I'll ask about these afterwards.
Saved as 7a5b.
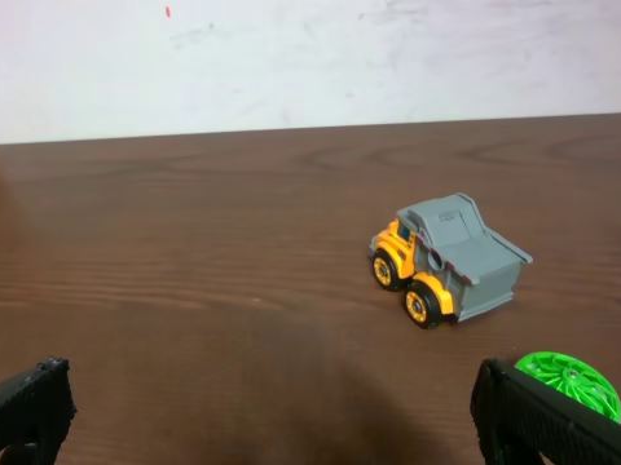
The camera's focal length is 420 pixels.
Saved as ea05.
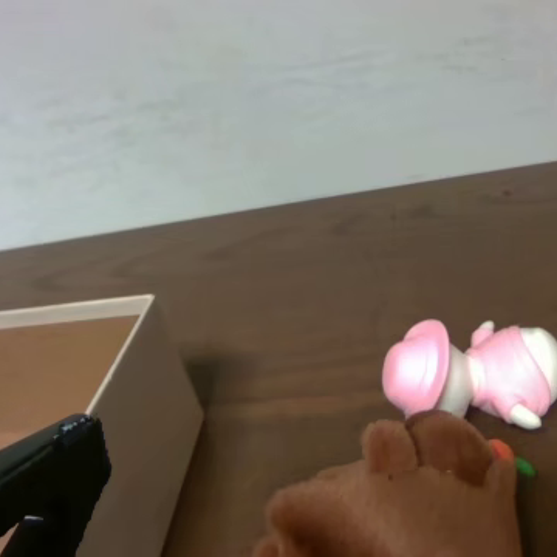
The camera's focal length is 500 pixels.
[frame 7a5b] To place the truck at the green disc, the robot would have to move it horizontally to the right in the image.
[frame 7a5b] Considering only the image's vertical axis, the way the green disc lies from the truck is down.
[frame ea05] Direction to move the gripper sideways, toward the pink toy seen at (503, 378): right.
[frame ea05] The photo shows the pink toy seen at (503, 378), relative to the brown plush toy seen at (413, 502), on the right.
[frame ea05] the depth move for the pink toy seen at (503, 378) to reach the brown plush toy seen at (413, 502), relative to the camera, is closer
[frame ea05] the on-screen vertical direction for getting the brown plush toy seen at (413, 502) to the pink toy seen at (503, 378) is up
